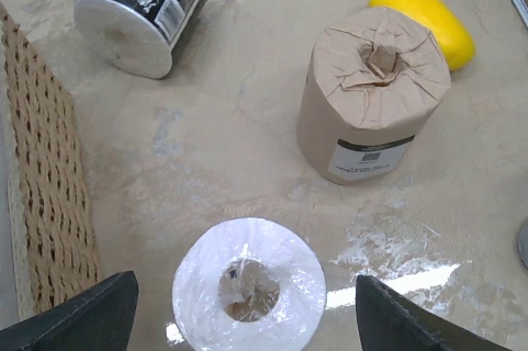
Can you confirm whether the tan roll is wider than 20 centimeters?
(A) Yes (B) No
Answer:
B
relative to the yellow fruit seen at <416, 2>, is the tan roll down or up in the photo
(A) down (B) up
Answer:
A
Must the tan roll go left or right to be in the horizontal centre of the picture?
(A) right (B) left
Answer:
B
